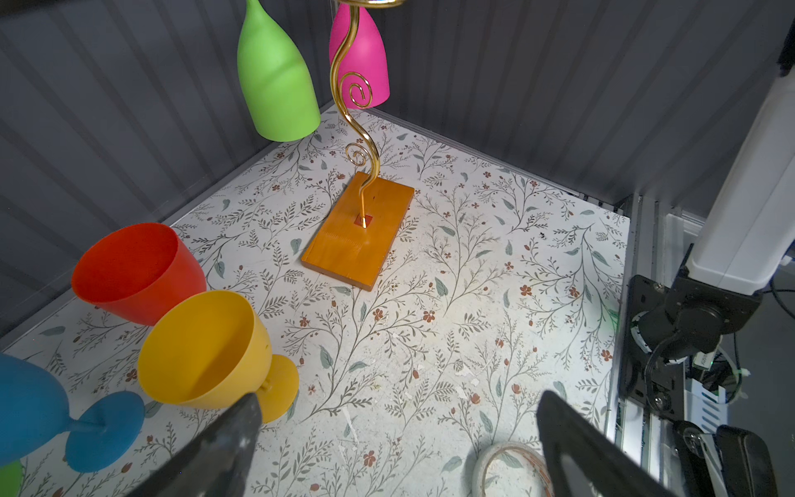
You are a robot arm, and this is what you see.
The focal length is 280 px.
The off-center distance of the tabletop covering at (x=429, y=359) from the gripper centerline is five centimetres right.
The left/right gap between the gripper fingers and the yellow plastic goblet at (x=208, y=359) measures eighteen centimetres left.
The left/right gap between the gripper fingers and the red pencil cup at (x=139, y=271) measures twenty-seven centimetres left.
